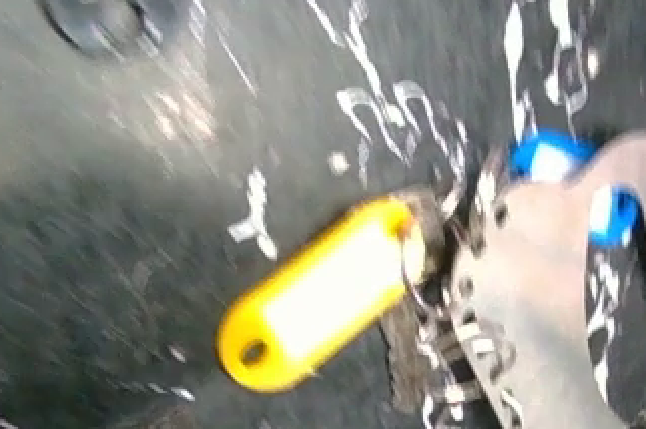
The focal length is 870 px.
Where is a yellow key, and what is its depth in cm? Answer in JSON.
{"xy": [301, 313], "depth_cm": 17.1}
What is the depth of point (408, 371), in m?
0.201
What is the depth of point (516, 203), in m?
0.198
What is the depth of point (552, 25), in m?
0.191
